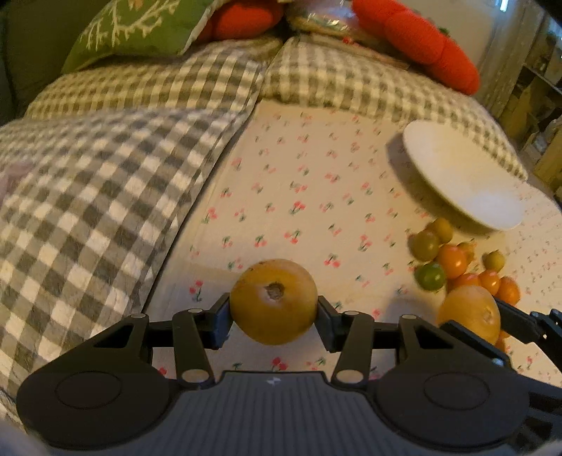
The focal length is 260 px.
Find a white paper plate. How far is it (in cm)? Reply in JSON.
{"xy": [455, 167], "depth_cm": 31.9}
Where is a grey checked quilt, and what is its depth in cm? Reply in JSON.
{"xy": [309, 73], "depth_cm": 34.5}
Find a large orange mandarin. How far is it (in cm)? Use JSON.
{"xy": [469, 304], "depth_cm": 12.3}
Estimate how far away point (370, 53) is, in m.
0.421
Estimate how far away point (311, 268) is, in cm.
22.5
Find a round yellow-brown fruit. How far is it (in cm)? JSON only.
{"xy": [274, 300], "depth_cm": 12.7}
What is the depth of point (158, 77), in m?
0.313
